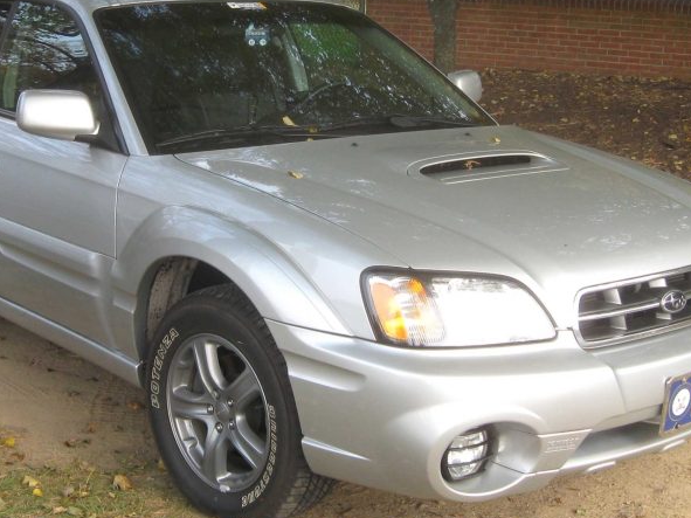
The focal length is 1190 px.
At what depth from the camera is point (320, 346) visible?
11.4 feet

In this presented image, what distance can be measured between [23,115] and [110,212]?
46 centimetres

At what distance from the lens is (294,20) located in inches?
200

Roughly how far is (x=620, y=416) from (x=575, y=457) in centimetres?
18

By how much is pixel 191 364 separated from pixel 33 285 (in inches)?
41.0

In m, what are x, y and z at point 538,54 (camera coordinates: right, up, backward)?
(2.50, 2.65, -15.40)

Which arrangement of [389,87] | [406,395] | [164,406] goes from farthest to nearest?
[389,87]
[164,406]
[406,395]

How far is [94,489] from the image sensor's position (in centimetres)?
424

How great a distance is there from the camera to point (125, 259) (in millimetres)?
4188

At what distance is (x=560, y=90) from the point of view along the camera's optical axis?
545 inches

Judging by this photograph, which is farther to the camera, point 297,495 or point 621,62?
point 621,62

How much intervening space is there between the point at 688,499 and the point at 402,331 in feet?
5.06

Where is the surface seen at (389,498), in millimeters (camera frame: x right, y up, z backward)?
(159, -862, -4297)

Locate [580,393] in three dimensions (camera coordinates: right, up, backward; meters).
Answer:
(0.67, -0.38, -3.43)

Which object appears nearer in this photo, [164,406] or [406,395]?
[406,395]

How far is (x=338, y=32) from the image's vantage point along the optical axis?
17.2 feet

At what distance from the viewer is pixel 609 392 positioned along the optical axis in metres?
3.47

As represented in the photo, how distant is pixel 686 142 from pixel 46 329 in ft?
24.5

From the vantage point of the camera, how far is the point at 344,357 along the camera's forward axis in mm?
3420

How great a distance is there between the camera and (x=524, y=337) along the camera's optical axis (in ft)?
11.4

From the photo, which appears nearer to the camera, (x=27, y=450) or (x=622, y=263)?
(x=622, y=263)

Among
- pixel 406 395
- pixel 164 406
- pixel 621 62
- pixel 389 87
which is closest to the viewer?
pixel 406 395

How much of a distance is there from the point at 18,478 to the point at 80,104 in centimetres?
138
